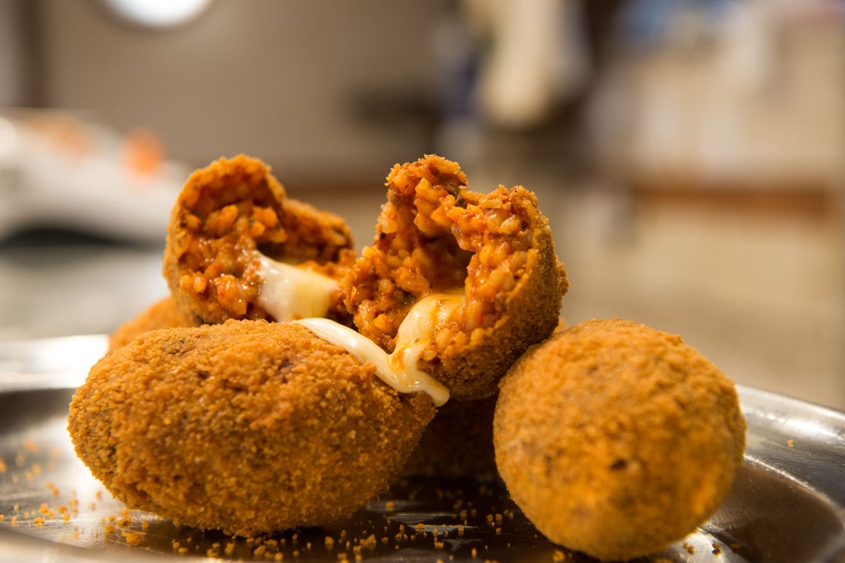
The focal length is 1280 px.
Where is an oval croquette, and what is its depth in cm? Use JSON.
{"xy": [243, 427], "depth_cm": 28.7}
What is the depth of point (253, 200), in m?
0.35
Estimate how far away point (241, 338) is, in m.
0.30
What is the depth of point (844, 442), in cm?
32.4
